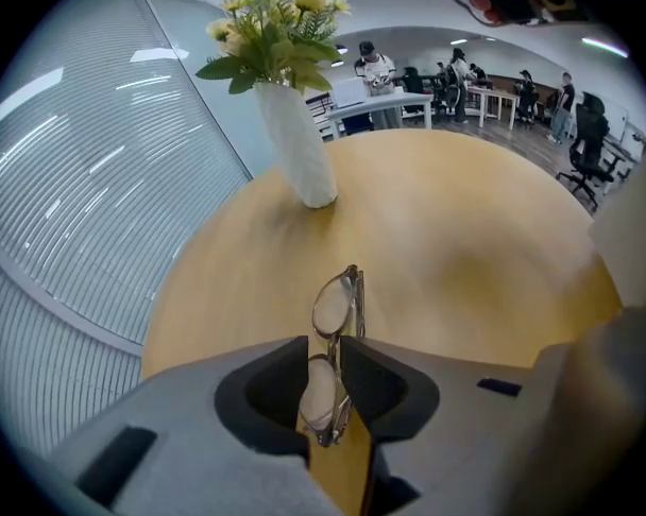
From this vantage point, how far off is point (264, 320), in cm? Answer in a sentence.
I'd say 16.9 cm.

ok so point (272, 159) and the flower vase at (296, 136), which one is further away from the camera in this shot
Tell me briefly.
point (272, 159)

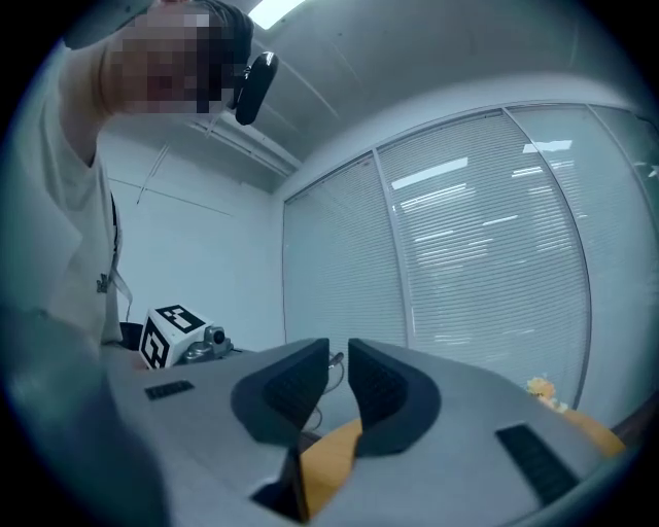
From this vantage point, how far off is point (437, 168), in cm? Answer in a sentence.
I'd say 77.8 cm.

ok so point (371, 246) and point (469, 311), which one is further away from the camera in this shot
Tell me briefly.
point (371, 246)

